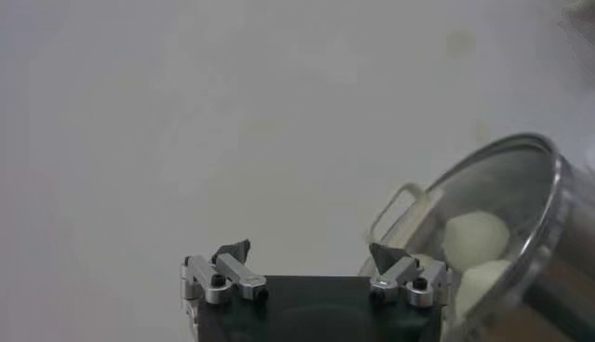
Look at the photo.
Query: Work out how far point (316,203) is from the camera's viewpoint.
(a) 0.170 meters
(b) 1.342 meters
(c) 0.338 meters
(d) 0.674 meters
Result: d
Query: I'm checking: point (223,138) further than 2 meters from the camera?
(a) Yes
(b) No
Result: b
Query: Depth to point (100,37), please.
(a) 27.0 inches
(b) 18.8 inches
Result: a
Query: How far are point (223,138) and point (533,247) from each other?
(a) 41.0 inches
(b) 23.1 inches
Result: b
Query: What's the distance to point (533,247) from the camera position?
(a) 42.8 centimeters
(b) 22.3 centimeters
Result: b
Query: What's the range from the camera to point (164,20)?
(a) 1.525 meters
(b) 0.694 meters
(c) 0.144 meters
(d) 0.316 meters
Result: b
